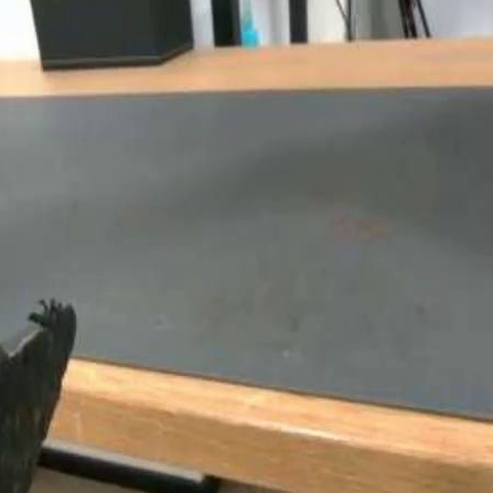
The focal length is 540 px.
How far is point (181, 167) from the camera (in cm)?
44.2
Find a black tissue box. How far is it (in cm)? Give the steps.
Pixel: (106, 18)
Opposite edges: (35, 28), (189, 9)
Apparent size = √((189 - 35)² + (28 - 9)²) = 155 px
Physical size ≈ 23.1 cm
Distance from the camera = focal length × physical size / apparent size = 540 × 23.1 / 155 = 80.5 cm
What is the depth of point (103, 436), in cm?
26.2
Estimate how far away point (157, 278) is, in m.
0.31
